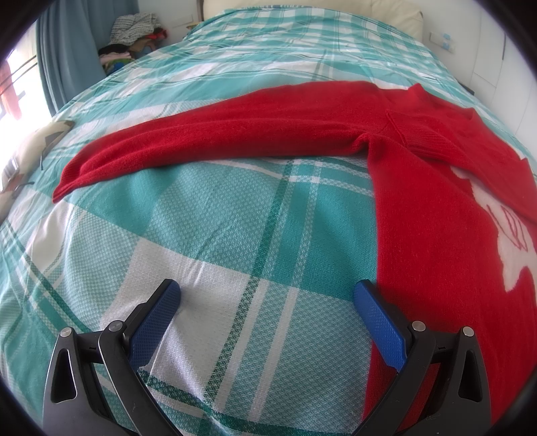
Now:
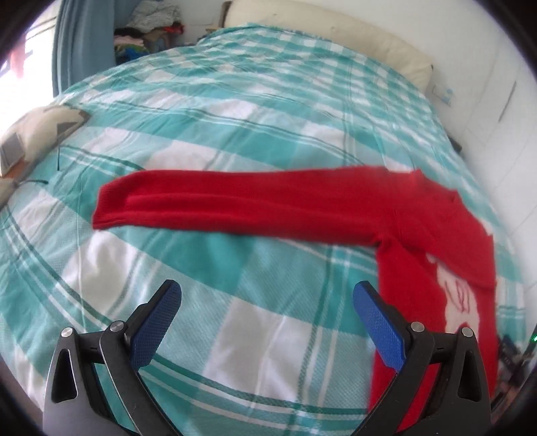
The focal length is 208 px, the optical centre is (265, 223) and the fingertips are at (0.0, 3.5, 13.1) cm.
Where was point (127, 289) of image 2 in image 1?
[62, 247]
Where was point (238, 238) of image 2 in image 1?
[162, 170]
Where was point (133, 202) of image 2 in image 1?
[85, 167]
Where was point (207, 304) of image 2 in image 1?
[114, 249]
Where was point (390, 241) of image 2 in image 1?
[384, 142]
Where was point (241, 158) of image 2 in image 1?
[187, 103]
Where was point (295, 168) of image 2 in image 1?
[245, 93]
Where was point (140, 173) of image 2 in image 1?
[93, 142]
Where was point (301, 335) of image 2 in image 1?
[227, 292]
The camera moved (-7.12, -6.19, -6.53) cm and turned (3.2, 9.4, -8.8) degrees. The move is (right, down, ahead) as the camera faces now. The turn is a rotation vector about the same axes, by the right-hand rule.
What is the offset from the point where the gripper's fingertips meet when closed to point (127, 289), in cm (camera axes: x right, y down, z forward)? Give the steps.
Match in image 1: (62, 247)
Lens distortion: too large to triangulate
Estimated depth ~ 14.8 cm
Right of the camera ~ -12.3 cm
Down from the camera ~ 5.9 cm
Offset = (right, down, depth) - fingertips = (-12.3, 5.9, 14.8) - (0.0, 3.5, 13.1) = (-12.3, 2.4, 1.7) cm
Between the fingers? no
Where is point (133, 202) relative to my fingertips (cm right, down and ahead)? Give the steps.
Match in image 1: (85, 167)
Lens distortion: too large to triangulate
Estimated depth ~ 19.4 cm
Right of the camera ~ -14.4 cm
Down from the camera ~ -2.3 cm
Offset = (right, down, depth) - fingertips = (-14.4, -2.3, 19.4) - (0.0, 3.5, 13.1) = (-14.4, -5.8, 6.3) cm
Between the fingers? no
